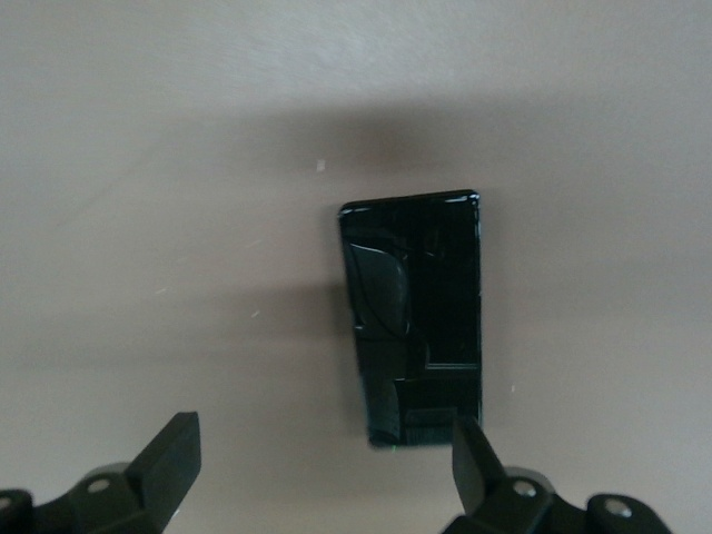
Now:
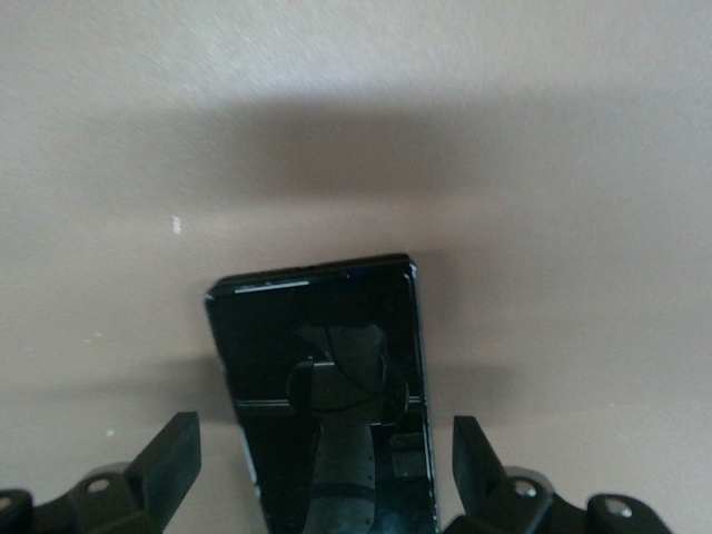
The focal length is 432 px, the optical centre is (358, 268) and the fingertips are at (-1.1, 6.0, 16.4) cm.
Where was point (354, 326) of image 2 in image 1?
[431, 252]
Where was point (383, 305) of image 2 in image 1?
[451, 233]
